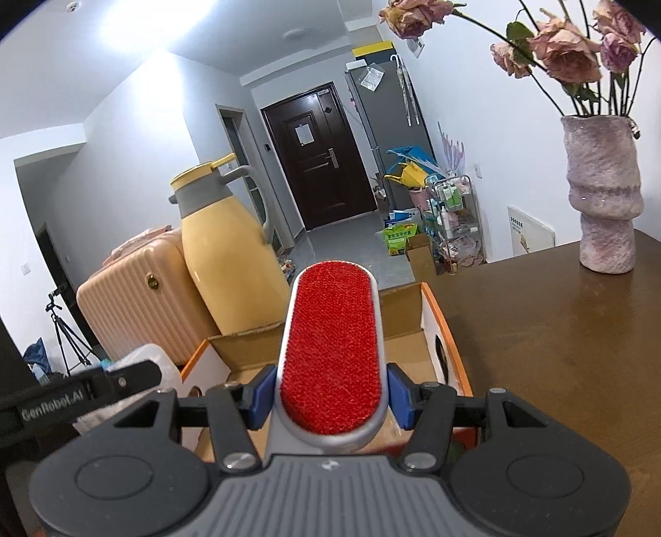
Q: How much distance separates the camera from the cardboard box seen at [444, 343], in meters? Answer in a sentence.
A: The camera sees the cardboard box seen at [444, 343] at a depth of 0.268 meters.
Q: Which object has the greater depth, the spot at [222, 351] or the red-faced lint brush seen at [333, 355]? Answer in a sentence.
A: Of the spot at [222, 351] and the red-faced lint brush seen at [333, 355], the more distant from the viewpoint is the spot at [222, 351].
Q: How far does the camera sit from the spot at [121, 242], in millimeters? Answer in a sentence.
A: From where the picture was taken, the spot at [121, 242] is about 2795 millimeters away.
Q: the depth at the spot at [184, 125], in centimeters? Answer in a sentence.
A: The estimated depth of the spot at [184, 125] from the camera is 218.9 centimeters.
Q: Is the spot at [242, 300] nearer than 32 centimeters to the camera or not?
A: No.
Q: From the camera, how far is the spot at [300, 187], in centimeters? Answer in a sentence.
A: The spot at [300, 187] has a depth from the camera of 446.2 centimeters.
